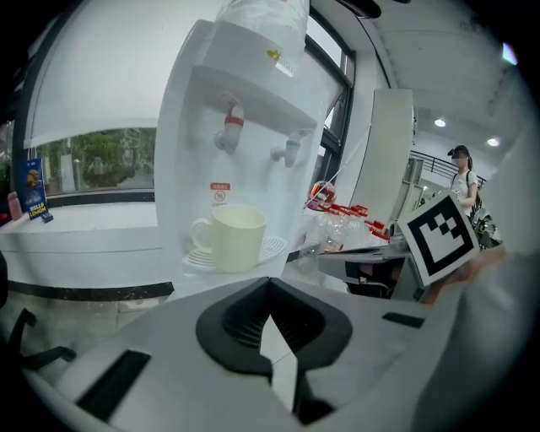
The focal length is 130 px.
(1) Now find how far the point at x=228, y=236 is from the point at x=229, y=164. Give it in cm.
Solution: 12.2
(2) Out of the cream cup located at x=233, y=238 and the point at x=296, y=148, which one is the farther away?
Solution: point at x=296, y=148
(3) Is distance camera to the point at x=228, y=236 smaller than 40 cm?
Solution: yes
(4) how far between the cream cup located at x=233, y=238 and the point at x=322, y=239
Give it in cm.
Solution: 78.3
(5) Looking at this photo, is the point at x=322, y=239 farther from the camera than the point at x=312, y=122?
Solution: yes
